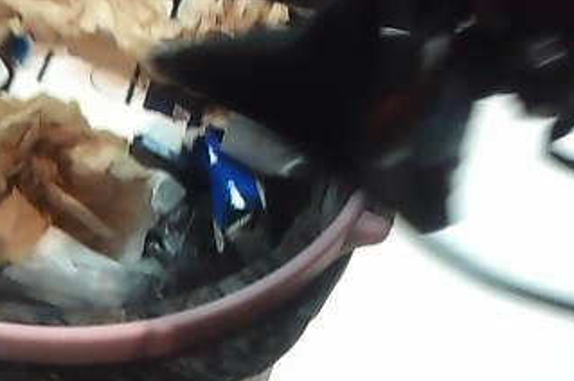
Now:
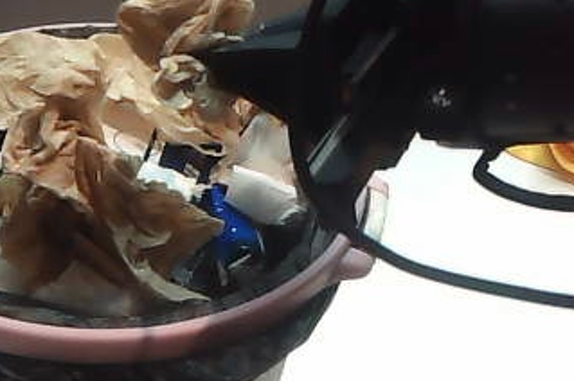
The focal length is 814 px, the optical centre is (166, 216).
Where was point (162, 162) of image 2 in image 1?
[147, 104]
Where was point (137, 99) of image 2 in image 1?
[116, 29]
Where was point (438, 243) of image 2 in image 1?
hidden
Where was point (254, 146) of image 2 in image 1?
hidden
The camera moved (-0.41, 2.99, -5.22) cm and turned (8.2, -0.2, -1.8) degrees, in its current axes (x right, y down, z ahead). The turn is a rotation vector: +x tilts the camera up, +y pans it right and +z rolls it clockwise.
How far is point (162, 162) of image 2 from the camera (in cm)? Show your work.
In image 1: (147, 104)
Lens distortion: small
Corrected for the turn = (147, 104) rotated by (-8.2, 0.2, 1.8) degrees = (152, 221)
Parallax in y = 221 - 162 = 59 px
Pixels from centre = 221 - 216 = 5 px
Depth = (focal length × move down - pixels from centre × move ahead) / parallax = (814 × 2.99 - 5 × (-5.22)) / 59 = (2433.86 - (-26.1)) / 59 = 2459.96 / 59 = 41.7 cm
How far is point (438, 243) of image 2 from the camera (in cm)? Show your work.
In image 1: hidden, so can't triangulate
Depth ≈ 74.7 cm
